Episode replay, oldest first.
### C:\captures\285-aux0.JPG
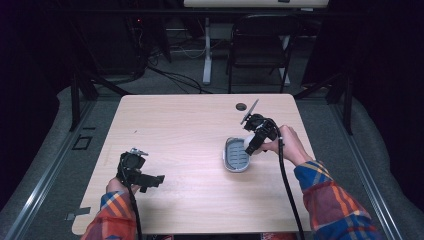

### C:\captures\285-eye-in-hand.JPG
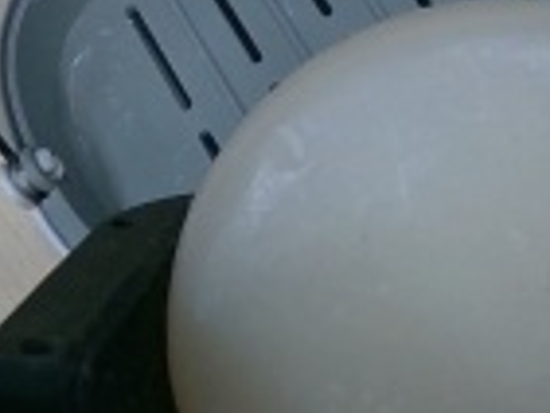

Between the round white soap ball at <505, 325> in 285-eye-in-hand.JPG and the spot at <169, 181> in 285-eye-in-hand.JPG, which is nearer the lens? The round white soap ball at <505, 325> in 285-eye-in-hand.JPG.
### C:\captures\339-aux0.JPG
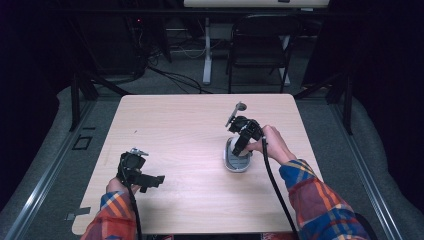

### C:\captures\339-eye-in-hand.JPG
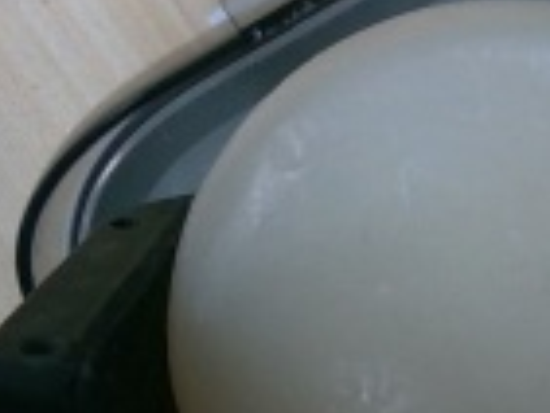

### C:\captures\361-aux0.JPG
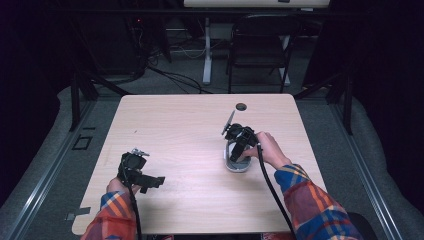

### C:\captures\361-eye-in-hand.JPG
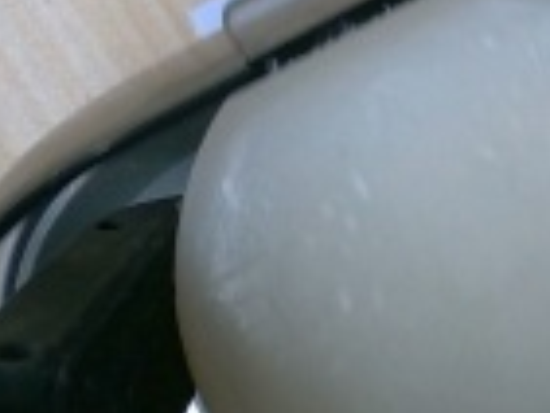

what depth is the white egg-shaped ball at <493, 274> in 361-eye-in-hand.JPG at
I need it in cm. 7.1 cm.
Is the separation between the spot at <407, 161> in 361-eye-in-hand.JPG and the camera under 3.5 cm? No.
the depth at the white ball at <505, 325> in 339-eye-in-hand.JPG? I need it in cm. 7.2 cm.
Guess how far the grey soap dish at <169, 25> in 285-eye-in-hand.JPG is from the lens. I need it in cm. 17.6 cm.
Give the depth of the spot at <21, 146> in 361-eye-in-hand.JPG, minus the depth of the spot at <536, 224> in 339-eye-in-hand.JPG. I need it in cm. 8.3 cm.
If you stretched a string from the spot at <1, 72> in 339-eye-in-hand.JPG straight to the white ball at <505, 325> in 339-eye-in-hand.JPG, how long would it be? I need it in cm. 14.5 cm.
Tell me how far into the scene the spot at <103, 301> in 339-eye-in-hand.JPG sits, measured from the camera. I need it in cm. 7.7 cm.
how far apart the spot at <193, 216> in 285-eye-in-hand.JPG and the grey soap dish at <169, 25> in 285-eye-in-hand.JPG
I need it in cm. 10.1 cm.
